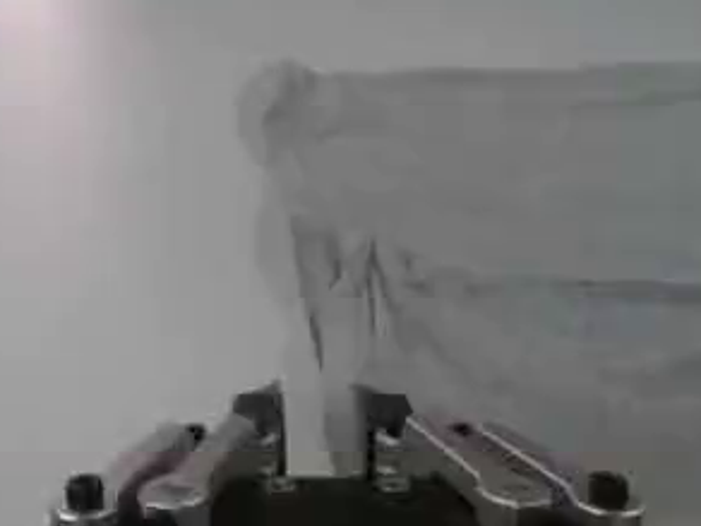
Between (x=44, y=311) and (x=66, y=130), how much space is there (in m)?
0.144

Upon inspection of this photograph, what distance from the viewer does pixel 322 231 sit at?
347 millimetres

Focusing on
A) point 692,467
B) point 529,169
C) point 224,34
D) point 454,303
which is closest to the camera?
point 692,467

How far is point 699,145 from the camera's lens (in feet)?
1.384

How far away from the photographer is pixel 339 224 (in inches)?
13.87

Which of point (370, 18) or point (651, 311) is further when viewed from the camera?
point (370, 18)

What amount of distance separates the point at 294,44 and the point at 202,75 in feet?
0.230

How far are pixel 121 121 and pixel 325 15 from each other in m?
0.187

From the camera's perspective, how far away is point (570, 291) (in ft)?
1.054

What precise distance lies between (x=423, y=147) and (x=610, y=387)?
17.1cm

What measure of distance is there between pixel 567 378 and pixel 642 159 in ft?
0.549

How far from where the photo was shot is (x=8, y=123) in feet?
1.360

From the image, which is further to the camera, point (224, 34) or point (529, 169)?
point (224, 34)

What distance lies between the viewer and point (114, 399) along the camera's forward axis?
272 mm

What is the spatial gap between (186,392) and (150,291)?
57 millimetres

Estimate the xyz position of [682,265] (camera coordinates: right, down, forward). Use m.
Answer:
(0.135, 0.000, 0.340)

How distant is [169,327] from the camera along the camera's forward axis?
11.89 inches

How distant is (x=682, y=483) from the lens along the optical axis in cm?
25.7

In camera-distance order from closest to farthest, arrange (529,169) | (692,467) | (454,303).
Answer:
(692,467)
(454,303)
(529,169)

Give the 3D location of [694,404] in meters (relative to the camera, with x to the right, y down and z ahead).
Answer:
(0.114, 0.047, 0.280)

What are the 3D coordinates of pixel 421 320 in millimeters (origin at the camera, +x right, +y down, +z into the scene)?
(26, 21, 304)

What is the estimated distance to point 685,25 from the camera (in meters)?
0.545

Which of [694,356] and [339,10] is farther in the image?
[339,10]
